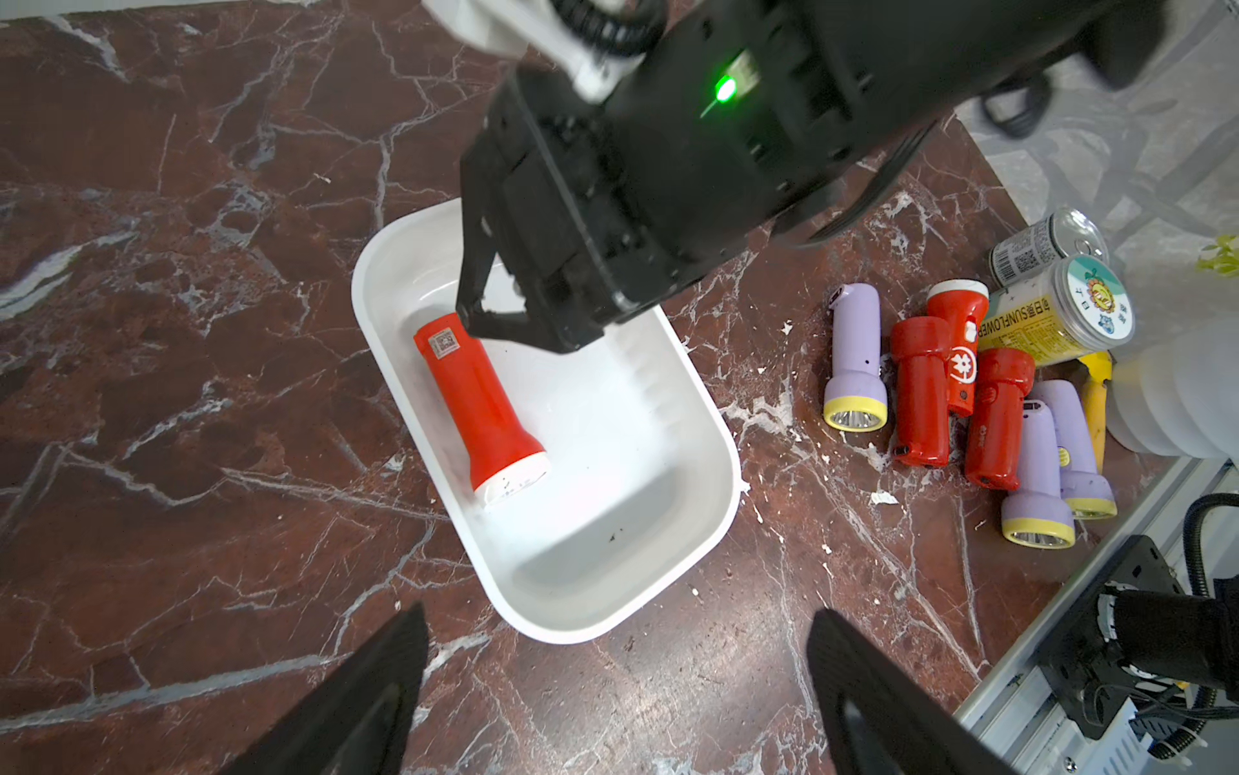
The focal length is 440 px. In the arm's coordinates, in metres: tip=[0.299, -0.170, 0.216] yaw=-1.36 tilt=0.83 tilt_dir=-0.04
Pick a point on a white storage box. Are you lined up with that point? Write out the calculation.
White storage box: at (603, 536)
Spot straight below the gripper: (531, 573)
Error right in the image ≈ 0.048 m
Error up in the image ≈ 0.022 m
Image right, in the arm's axes = (cos(yaw), sin(yaw)) = (cos(-1.36), sin(-1.36)) = (0.209, -0.978)
Image up, in the arm's axes = (-sin(yaw), cos(yaw)) = (0.978, 0.209)
Move = error right × image right + error up × image up = 0.048 × (0.209, -0.978) + 0.022 × (0.978, 0.209) = (0.032, -0.042) m
New position = tip + move = (0.299, -0.170) + (0.032, -0.042) = (0.331, -0.212) m
Distance to move = √(0.032² + (-0.042)²) = 0.053 m
Lined up (within 0.02 m)? 0.053 ≥ 0.02, so no
